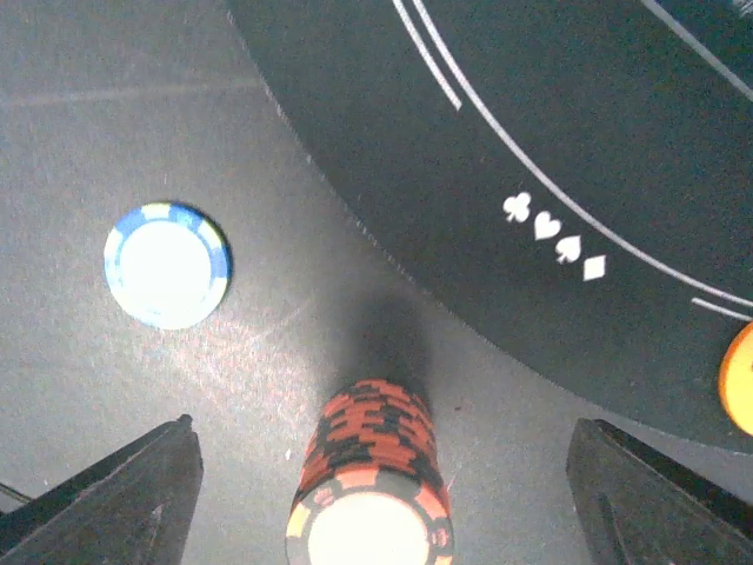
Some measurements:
**Question:** State the up/down offset of the blue-white chip from the gripper's pointing line in the gripper frame. Measure in inches.
**Answer:** 0.7 up

**Question:** In this picture, the blue-white chip is left of the gripper or right?
**Answer:** left

**Question:** What's the forward offset of the orange BIG BLIND button from the fingertips along the tool axis? Measure in inches.
**Answer:** 2.1

**Question:** State the lateral offset of the orange BIG BLIND button with respect to the gripper tips. Measure in inches.
**Answer:** 4.6 to the right

